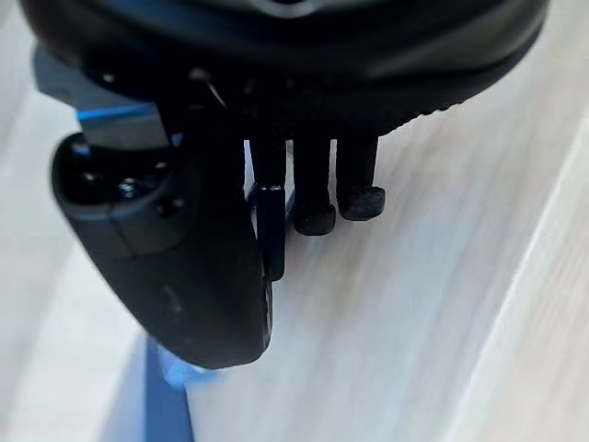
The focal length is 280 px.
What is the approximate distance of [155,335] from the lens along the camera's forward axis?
63 millimetres

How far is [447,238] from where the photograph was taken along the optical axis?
4.20 inches

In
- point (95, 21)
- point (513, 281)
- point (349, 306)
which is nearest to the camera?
point (95, 21)

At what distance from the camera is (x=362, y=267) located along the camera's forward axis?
0.407ft

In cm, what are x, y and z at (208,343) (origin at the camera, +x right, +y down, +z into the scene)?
(-2.2, 2.9, 6.7)

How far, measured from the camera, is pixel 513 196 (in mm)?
97

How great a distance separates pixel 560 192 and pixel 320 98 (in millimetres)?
94

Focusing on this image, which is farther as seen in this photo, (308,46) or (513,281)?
(513,281)

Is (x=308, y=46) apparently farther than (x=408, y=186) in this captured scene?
No

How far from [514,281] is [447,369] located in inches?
1.56

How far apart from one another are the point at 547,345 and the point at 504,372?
0.02 meters

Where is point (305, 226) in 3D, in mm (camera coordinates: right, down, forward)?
(2, 1, 113)

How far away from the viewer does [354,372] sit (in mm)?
122

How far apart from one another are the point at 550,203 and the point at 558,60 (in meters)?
0.05

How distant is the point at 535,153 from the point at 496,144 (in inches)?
0.47

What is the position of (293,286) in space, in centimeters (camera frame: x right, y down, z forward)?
(-0.3, 3.3, 14.4)

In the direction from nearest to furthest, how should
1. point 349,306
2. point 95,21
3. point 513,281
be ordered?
point 95,21 → point 513,281 → point 349,306

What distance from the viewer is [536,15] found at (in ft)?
0.14

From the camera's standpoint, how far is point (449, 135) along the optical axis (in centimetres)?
11.0

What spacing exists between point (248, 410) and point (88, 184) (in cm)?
15.4

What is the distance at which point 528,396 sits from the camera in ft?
0.33

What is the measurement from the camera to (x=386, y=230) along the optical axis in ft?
0.39

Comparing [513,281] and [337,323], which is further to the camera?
[337,323]
